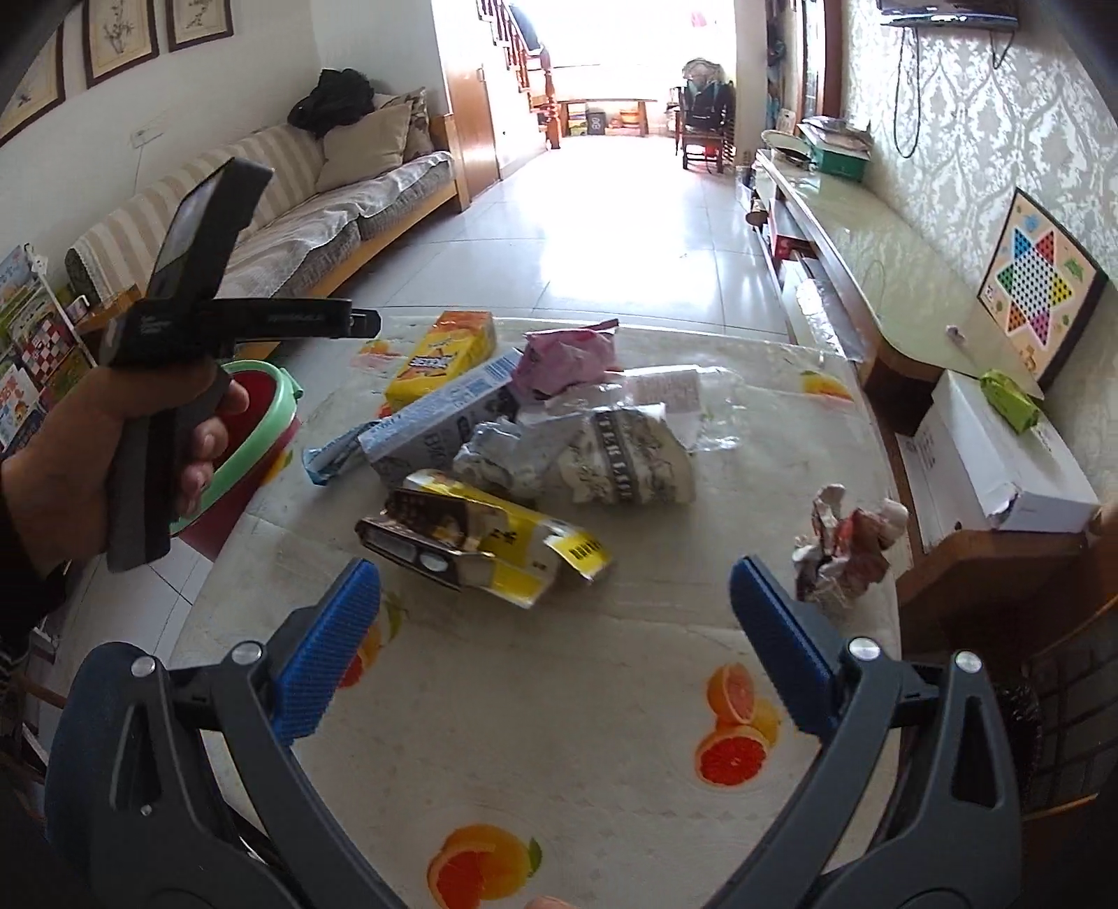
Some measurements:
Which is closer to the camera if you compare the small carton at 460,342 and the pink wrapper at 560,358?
The pink wrapper sits closer.
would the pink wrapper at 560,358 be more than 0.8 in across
yes
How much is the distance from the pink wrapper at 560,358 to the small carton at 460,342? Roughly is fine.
Looks like 0.13 m.
